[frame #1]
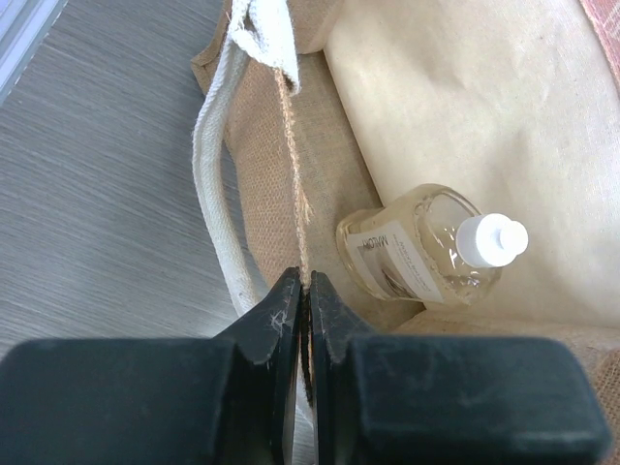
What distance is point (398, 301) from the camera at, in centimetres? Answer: About 37.1 cm
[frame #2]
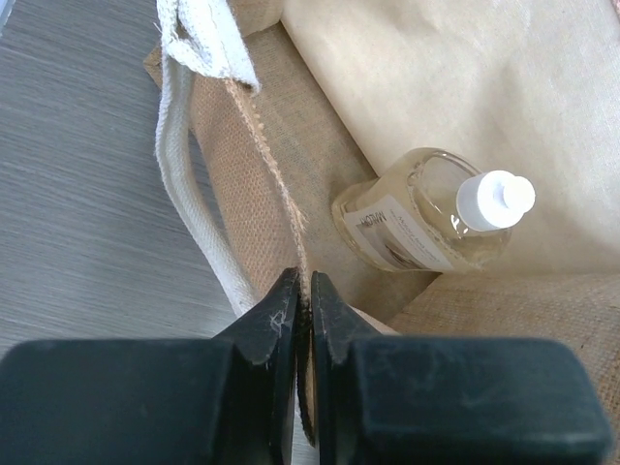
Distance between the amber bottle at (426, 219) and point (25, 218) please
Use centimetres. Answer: About 30.5 cm
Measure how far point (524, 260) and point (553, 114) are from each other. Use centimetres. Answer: About 10.3 cm
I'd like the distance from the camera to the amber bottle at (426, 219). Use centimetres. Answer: About 22.9 cm
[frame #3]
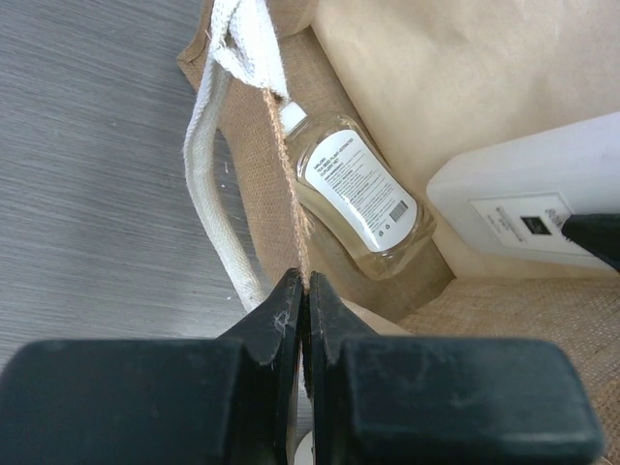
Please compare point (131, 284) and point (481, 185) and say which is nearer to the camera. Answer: Point (481, 185)
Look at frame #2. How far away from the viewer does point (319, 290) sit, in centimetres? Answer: About 11.9 cm
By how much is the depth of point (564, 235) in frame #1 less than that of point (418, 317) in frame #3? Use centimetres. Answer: 11.1 cm
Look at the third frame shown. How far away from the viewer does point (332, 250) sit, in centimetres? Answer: About 34.6 cm
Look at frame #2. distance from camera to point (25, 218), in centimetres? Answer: About 29.9 cm
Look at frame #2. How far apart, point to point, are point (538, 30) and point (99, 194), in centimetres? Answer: About 34.2 cm
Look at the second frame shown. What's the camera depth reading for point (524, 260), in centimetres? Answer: About 27.8 cm
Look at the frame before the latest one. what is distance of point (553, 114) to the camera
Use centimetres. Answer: About 23.4 cm
